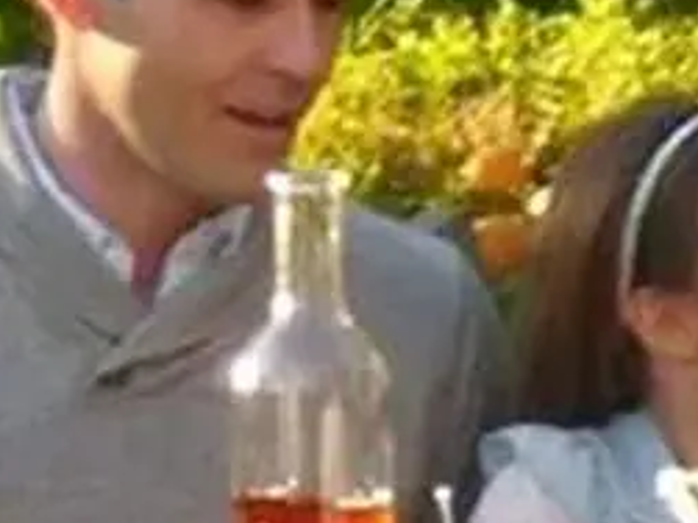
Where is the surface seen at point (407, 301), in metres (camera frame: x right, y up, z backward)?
(0.04, -0.03, -4.46)

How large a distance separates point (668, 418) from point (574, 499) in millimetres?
168

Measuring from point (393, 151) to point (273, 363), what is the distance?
4.42m

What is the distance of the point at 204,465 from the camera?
4.32 metres

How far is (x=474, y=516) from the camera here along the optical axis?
14.4 ft

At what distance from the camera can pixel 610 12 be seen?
870 centimetres

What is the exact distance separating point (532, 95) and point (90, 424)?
4.12 m

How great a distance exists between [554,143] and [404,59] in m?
0.41

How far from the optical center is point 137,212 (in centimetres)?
439

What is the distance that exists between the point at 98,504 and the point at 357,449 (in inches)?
18.2

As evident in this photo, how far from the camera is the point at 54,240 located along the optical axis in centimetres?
436

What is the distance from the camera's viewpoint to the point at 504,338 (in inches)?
181

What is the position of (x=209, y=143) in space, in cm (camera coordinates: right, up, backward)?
(-9, 8, -432)

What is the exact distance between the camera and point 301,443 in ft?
12.7

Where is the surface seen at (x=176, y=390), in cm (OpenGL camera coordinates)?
(-11, -8, -432)

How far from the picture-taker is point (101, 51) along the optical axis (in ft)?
14.3

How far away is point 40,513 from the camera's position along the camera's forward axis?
4.31 metres
